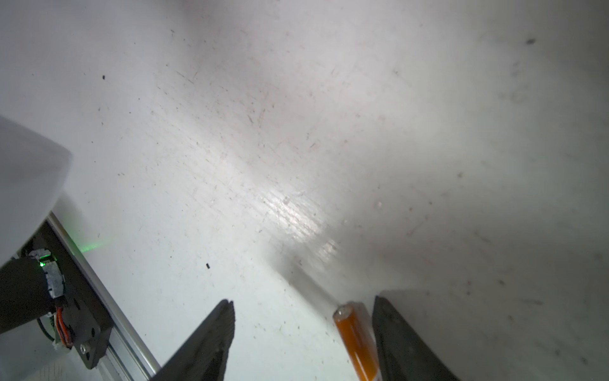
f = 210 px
What's the depth of pixel (266, 220) in this frame? Roughly is fine.
Roughly 5in
Estimate the distance from the camera to pixel (236, 82). Roughly is fine.
Roughly 4in
In this picture, how far from the camera is pixel (83, 232)? Roughly is fine.
Roughly 9in
Which is further off, pixel (201, 207) or pixel (333, 34)?
Pixel (201, 207)
What's the camera depth reading for pixel (258, 13)? Roughly is fine.
Roughly 4in
